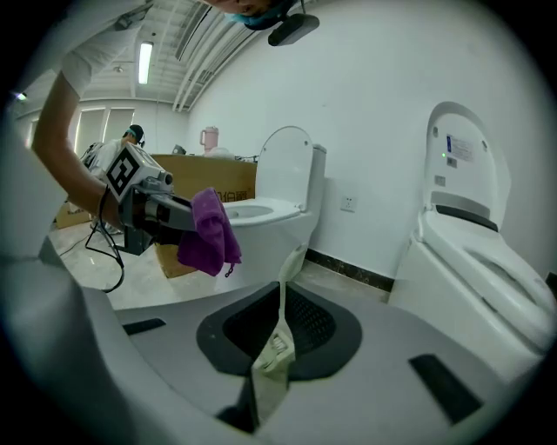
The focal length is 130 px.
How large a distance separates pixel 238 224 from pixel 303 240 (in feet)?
1.262

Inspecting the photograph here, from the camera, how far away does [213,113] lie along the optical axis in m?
1.714

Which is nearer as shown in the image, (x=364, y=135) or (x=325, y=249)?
(x=364, y=135)

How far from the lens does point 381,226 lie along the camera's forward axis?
0.564 metres

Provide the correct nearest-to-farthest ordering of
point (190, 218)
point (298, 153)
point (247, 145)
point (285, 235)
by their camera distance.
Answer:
1. point (190, 218)
2. point (285, 235)
3. point (298, 153)
4. point (247, 145)

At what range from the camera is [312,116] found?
2.367 feet

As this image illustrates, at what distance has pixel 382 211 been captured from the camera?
0.554 m

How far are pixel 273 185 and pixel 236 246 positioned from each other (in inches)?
22.36

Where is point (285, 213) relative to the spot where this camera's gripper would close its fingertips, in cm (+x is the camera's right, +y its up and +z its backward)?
(2.5, 6.8, -37.6)

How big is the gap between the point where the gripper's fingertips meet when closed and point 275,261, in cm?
42.6

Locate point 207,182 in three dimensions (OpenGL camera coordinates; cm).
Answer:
(-39.6, 19.2, -64.8)

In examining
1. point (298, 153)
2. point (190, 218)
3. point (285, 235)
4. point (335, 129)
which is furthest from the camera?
point (335, 129)

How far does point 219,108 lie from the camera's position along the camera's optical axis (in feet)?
5.091

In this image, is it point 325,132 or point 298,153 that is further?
point 325,132

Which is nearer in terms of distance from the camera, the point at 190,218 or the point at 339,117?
the point at 190,218

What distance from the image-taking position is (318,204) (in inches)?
25.68

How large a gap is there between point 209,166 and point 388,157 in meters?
0.915

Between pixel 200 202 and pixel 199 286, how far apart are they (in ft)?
2.089

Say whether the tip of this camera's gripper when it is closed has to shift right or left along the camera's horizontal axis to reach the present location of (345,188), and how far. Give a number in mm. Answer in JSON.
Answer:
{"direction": "right", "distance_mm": 365}

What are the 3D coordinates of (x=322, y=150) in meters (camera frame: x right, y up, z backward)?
(0.203, 0.321, -0.576)

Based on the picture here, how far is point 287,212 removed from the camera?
493 millimetres

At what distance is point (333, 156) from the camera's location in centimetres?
68.1

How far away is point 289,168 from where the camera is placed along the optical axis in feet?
2.011

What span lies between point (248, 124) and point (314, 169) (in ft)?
3.509

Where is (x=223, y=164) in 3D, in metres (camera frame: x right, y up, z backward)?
(-0.327, 0.302, -0.688)

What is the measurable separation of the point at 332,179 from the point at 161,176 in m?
0.747

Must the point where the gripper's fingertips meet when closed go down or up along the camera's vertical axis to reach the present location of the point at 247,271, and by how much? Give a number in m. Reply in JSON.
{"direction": "down", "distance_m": 0.143}
